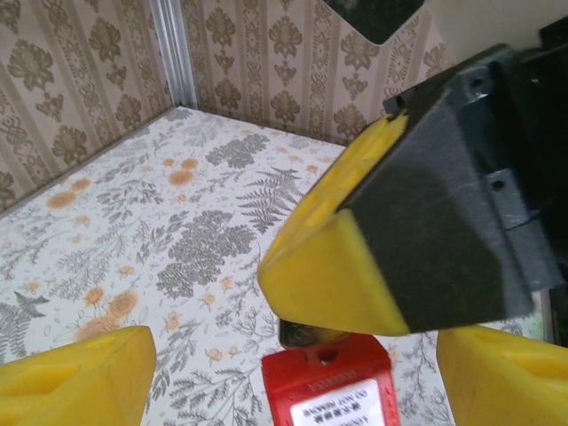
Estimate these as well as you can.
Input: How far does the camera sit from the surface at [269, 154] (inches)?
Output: 25 in
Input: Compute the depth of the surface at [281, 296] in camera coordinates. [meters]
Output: 0.10 m
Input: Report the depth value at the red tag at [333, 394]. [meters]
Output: 0.11 m
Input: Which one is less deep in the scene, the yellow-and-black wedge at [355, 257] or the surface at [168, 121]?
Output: the yellow-and-black wedge at [355, 257]
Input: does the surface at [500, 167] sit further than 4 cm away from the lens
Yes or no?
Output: yes
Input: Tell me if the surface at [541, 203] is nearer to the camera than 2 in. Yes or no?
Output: no
